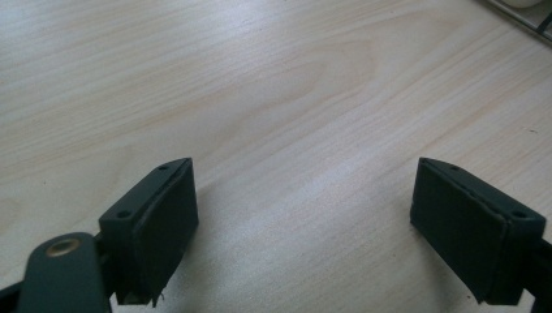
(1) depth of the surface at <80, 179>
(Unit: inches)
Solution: About 4.4 in
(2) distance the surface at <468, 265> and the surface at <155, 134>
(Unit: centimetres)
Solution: About 11.9 cm
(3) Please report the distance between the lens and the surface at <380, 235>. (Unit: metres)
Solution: About 0.102 m
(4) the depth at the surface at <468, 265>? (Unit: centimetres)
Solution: About 7.0 cm
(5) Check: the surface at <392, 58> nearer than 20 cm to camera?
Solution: Yep
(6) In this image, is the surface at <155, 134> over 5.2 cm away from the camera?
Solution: Yep
